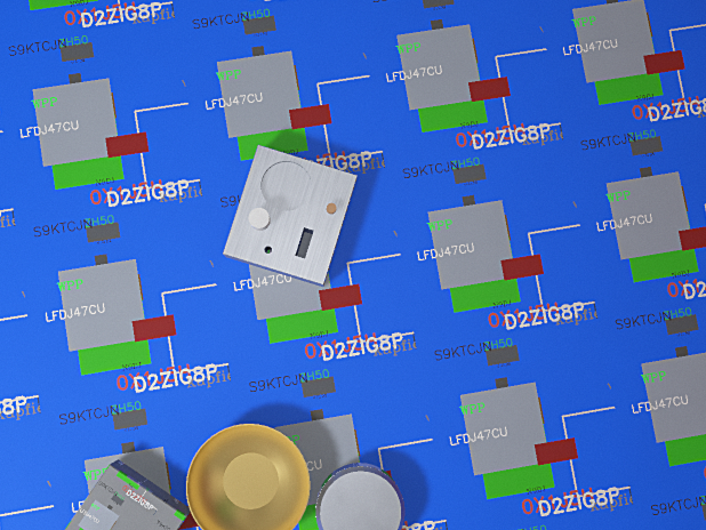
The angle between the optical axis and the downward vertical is 6°.
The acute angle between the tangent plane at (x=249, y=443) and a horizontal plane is 32°.
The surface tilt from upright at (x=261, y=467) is 90°.
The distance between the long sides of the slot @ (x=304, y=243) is 10 mm.
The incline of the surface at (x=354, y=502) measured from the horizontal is 0°.
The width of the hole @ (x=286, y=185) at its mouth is 49 mm.
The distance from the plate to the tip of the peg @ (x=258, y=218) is 18 mm.
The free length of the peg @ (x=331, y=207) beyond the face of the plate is 9 mm.
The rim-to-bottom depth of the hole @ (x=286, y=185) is 5 mm.
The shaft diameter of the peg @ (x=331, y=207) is 10 mm.
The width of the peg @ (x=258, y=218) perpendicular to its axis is 20 mm.
